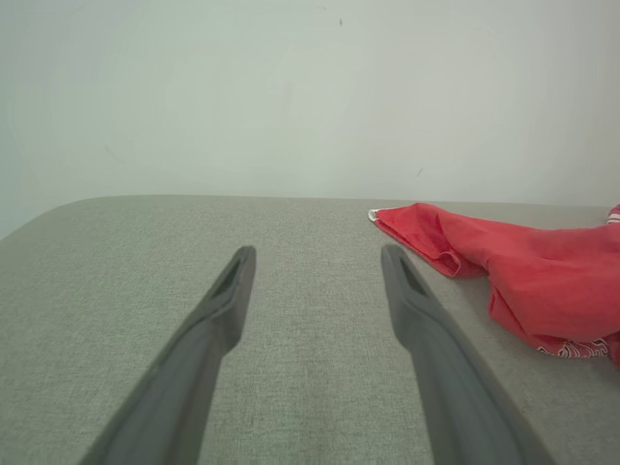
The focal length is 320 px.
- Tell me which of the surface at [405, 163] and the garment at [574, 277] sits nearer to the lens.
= garment at [574, 277]
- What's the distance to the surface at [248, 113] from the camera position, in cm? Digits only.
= 56.2
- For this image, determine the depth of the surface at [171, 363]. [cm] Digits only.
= 6.7
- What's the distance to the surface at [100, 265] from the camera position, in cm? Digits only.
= 29.8
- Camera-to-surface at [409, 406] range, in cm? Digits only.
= 19.3
